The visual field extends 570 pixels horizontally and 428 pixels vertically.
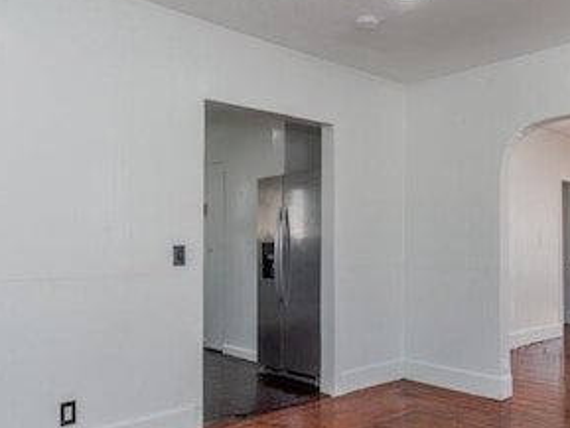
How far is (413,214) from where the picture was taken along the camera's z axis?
544 cm

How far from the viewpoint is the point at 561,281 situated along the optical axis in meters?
7.76

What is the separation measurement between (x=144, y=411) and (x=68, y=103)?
1948mm

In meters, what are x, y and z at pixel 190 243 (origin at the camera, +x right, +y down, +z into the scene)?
(-0.62, 0.21, 3.99)

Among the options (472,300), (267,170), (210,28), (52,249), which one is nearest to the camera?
(52,249)

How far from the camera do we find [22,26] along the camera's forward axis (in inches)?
134

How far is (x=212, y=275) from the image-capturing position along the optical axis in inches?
269

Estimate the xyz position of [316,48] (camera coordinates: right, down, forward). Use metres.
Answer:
(0.27, -1.30, 4.60)

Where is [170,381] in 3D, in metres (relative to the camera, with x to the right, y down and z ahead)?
(-0.74, 1.11, 3.86)

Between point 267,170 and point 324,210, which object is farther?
point 267,170

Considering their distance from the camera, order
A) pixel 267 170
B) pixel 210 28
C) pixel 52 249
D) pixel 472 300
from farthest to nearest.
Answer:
1. pixel 267 170
2. pixel 472 300
3. pixel 210 28
4. pixel 52 249

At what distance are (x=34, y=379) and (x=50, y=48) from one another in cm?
187

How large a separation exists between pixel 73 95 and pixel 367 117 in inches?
103

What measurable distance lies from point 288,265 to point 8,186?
2.71m

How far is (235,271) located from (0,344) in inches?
133

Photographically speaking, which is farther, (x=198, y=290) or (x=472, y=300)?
(x=472, y=300)

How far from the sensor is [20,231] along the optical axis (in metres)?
3.33

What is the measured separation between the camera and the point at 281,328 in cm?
554

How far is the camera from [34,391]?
10.9 feet

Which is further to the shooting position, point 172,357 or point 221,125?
point 221,125

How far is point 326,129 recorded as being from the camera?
5.02 meters

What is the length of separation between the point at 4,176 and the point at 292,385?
301 centimetres

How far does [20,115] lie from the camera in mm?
3362
